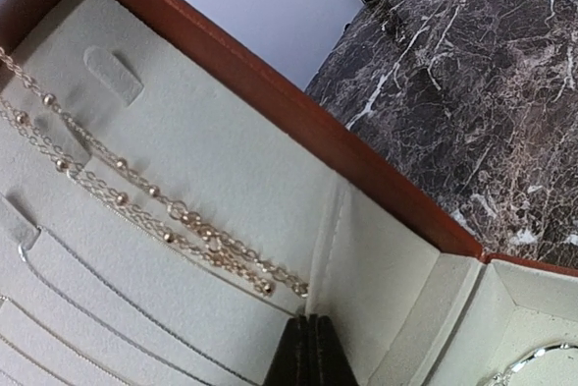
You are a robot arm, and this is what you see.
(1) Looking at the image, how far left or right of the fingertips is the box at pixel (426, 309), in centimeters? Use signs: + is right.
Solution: 4.2
